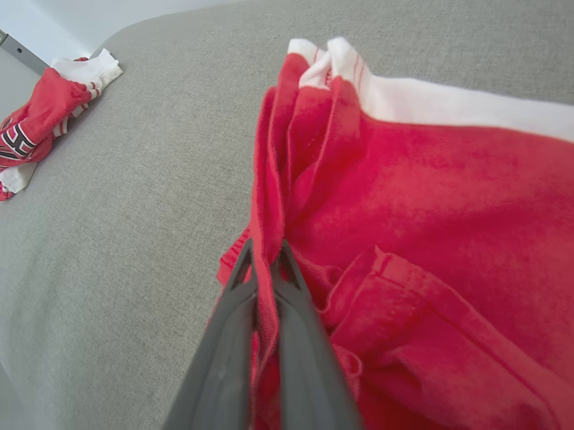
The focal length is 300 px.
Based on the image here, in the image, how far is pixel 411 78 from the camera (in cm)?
18.4

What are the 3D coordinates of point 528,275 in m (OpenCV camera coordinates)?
(0.091, 0.023, 0.112)

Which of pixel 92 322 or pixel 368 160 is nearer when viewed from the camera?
pixel 368 160

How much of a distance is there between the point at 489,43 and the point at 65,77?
422 mm

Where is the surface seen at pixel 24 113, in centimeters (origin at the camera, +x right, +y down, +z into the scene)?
(-33.4, -13.0, 34.9)

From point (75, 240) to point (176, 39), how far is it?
10.02 inches

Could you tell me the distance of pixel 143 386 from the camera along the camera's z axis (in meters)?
0.171

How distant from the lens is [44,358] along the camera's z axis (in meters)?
0.216

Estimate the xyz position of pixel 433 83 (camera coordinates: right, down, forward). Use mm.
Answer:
(83, -75, 168)

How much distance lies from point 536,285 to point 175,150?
0.235 metres

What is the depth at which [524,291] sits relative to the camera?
4.35 inches

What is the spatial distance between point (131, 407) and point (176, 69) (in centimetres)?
29.6

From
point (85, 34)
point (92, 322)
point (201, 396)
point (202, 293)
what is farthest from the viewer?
point (85, 34)

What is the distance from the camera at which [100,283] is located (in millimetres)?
213

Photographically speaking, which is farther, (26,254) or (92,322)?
(26,254)

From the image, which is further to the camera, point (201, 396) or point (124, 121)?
point (124, 121)

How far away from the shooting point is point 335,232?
0.132 meters

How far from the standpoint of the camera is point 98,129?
0.305 m

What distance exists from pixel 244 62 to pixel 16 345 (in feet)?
1.046

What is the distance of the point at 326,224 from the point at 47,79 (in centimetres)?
39.4

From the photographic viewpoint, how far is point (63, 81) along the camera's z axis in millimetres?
311

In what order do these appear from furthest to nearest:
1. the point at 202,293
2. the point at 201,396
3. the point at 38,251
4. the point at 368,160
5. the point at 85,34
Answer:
1. the point at 85,34
2. the point at 38,251
3. the point at 202,293
4. the point at 368,160
5. the point at 201,396

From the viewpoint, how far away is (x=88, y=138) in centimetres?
30.8
